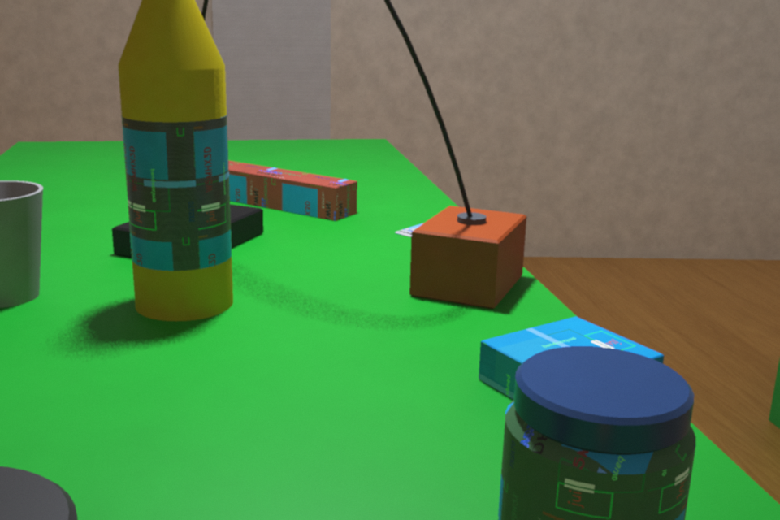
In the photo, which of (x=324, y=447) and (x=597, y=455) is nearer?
(x=597, y=455)

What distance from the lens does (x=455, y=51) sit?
336.1 cm

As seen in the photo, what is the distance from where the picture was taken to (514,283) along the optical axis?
73.7cm

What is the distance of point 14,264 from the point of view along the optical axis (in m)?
0.653

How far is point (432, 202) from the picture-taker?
1.022 m

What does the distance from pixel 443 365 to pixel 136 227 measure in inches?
9.84

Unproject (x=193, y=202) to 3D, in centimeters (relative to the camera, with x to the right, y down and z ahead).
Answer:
(-14.3, -4.2, 62.0)

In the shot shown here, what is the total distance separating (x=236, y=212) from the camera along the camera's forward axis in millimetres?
846

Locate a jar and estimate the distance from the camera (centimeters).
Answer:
(596,438), 30.5 centimeters

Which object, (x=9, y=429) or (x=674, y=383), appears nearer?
(x=674, y=383)

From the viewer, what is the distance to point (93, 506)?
1.353 feet

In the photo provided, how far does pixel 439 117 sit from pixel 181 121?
0.194m

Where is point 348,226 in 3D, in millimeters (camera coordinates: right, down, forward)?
(-45, -36, 912)

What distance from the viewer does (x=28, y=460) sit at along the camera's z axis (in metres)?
0.451

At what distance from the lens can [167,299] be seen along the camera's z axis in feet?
2.092

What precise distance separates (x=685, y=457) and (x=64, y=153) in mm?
1138

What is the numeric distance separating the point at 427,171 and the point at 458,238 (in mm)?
2852
